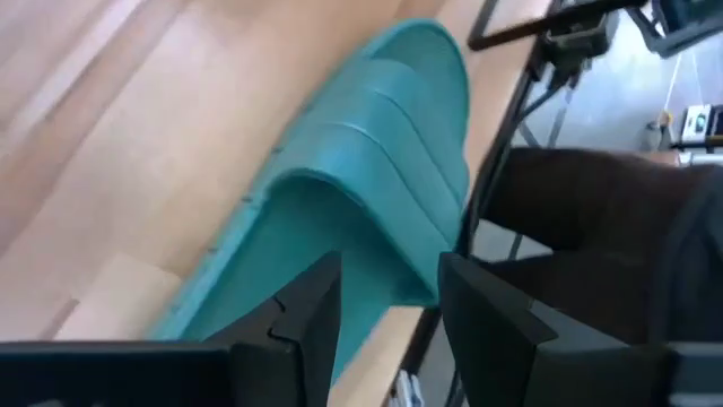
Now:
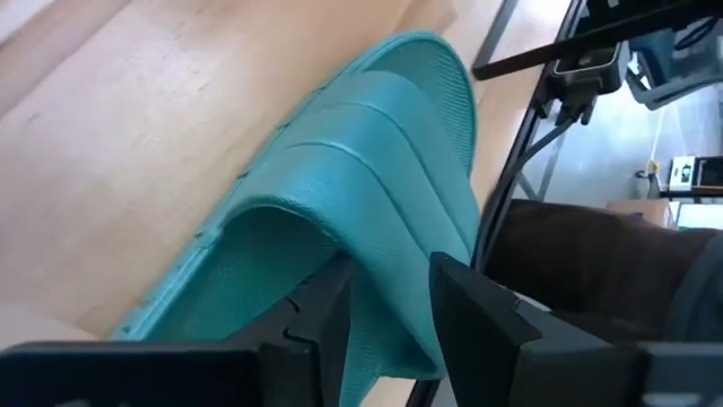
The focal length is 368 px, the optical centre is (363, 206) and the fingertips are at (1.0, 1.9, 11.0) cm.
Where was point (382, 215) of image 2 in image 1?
[389, 183]
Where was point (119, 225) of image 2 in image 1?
[187, 192]
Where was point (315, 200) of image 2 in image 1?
[339, 171]
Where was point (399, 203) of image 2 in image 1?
[402, 173]
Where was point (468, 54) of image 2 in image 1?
[462, 31]
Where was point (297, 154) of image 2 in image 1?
[321, 132]
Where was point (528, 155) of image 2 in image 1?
[522, 115]
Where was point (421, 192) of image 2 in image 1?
[419, 163]
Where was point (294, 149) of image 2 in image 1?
[318, 129]
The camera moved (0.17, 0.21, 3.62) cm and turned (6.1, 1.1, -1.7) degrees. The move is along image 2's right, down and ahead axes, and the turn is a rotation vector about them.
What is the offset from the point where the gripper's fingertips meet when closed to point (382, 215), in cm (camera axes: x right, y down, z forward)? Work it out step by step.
Match in image 1: (389, 183)
Lens distortion: small
Corrected for the turn = (389, 183) rotated by (-6.1, -1.1, 1.7) degrees = (382, 223)
Disparity in y = 223 - 215 = 8 px, too small to triangulate
Estimated depth ≈ 10.8 cm
Right of the camera = (x - centre x) × depth / focal length = (382 - 363) × 10.8 / 368 = 0.6 cm
Down from the camera = (y - centre y) × depth / focal length = (215 - 206) × 10.8 / 368 = 0.3 cm
From the fingertips = (right, down, depth) - fingertips = (0.6, 0.3, 10.8) - (1.0, 1.9, 11.0) = (-0.4, -1.6, -0.2) cm
Is that point where the fingertips would close? maybe
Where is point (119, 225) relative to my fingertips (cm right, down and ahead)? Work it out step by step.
Match in image 1: (187, 192)
Lens distortion: small
Corrected for the turn = (187, 192) rotated by (-6.1, -1.1, 1.7) degrees = (178, 226)
Disparity in x = 178 - 119 = 59 px
Pixels from centre = 178 - 363 = -185 px
Depth = (focal length × move right - pixels from centre × move ahead) / disparity = (368 × 0.17 - (-185) × 3.62) / 59 = (62.56 - (-669.7)) / 59 = 732.26 / 59 = 12.4 cm
Right of the camera ≈ -8.4 cm
Down from the camera ≈ 0.6 cm
From the fingertips = (right, down, depth) - fingertips = (-8.4, 0.6, 12.4) - (1.0, 1.9, 11.0) = (-9.4, -1.3, 1.4) cm
Is that point where the fingertips would close? no
